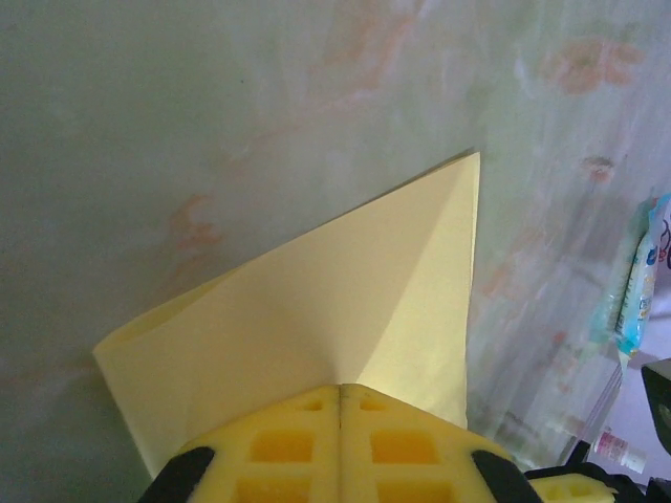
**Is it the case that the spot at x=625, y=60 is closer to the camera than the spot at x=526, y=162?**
No.

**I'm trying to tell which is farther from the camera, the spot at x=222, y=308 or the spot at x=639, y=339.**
The spot at x=639, y=339.

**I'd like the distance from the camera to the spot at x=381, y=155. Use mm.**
84 millimetres.

